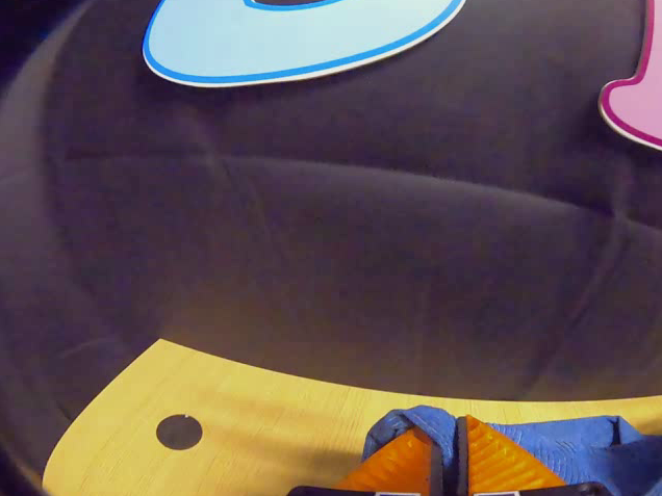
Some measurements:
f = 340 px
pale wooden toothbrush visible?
Nope
Point to a wooden counter.
249,454
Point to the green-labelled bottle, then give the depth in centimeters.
Green-labelled bottle not visible
